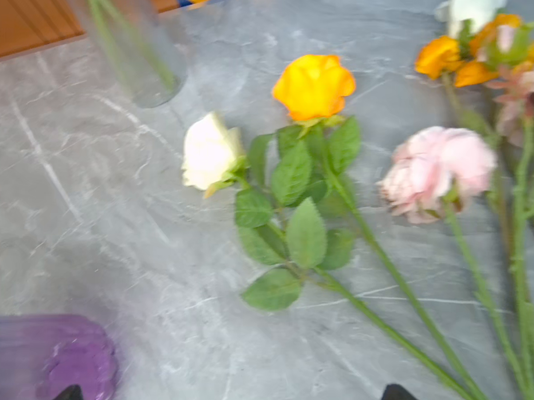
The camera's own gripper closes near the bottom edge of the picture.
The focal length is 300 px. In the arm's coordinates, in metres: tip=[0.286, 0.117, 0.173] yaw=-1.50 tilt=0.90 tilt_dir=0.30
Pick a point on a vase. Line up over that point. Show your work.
Vase: pixel (114, 11)
Where the gripper would land: (288, 377)
Gap right in the image ~ -0.139 m
Gap up in the image ~ 0.326 m
Image right, in the arm's axes = (cos(yaw), sin(yaw)) = (cos(-1.50), sin(-1.50)) = (0.071, -0.997)
Image up, in the arm's axes = (-sin(yaw), cos(yaw)) = (0.997, 0.071)
Move = gap right * image right + gap up * image up = -0.139 * (0.071, -0.997) + 0.326 * (0.997, 0.071) = (0.315, 0.162) m
Target = tip + move = (0.286, 0.117) + (0.315, 0.162) = (0.601, 0.279) m
Distance to move = sqrt(0.315**2 + 0.162**2) = 0.354 m
Lined up before moving (within 0.02 m)? 0.354 >= 0.02, so no
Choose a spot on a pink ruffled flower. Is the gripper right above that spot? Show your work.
Pink ruffled flower: pixel (445, 157)
Where the gripper would land: (288, 377)
Gap right in the image ~ 0.131 m
Gap up in the image ~ 0.139 m
Image right, in the arm's axes = (cos(yaw), sin(yaw)) = (cos(-1.50), sin(-1.50)) = (0.071, -0.997)
Image up, in the arm's axes = (-sin(yaw), cos(yaw)) = (0.997, 0.071)
Move = gap right * image right + gap up * image up = 0.131 * (0.071, -0.997) + 0.139 * (0.997, 0.071) = (0.148, -0.121) m
Target = tip + move = (0.286, 0.117) + (0.148, -0.121) = (0.434, -0.004) m
Distance to move = sqrt(0.148**2 + (-0.121)**2) = 0.191 m
Lined up (within 0.02 m)? 0.191 >= 0.02, so no
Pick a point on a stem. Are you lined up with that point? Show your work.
Stem: pixel (392, 332)
Where the gripper would land: (288, 377)
Gap right in the image ~ 0.080 m
Gap up in the image ~ 0.029 m
Image right, in the arm's axes = (cos(yaw), sin(yaw)) = (cos(-1.50), sin(-1.50)) = (0.071, -0.997)
Image up, in the arm's axes = (-sin(yaw), cos(yaw)) = (0.997, 0.071)
Move = gap right * image right + gap up * image up = 0.080 * (0.071, -0.997) + 0.029 * (0.997, 0.071) = (0.035, -0.078) m
Target = tip + move = (0.286, 0.117) + (0.035, -0.078) = (0.321, 0.039) m
Distance to move = sqrt(0.035**2 + (-0.078)**2) = 0.085 m
Lined up (within 0.02 m)? 0.085 >= 0.02, so no
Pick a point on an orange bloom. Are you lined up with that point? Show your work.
Orange bloom: pixel (315, 83)
Where the gripper would land: (288, 377)
Gap right in the image ~ 0.050 m
Gap up in the image ~ 0.235 m
Image right, in the arm's axes = (cos(yaw), sin(yaw)) = (cos(-1.50), sin(-1.50)) = (0.071, -0.997)
Image up, in the arm's axes = (-sin(yaw), cos(yaw)) = (0.997, 0.071)
Move = gap right * image right + gap up * image up = 0.050 * (0.071, -0.997) + 0.235 * (0.997, 0.071) = (0.238, -0.033) m
Target = tip + move = (0.286, 0.117) + (0.238, -0.033) = (0.524, 0.084) m
Distance to move = sqrt(0.238**2 + (-0.033)**2) = 0.240 m
Lined up (within 0.02 m)? 0.240 >= 0.02, so no
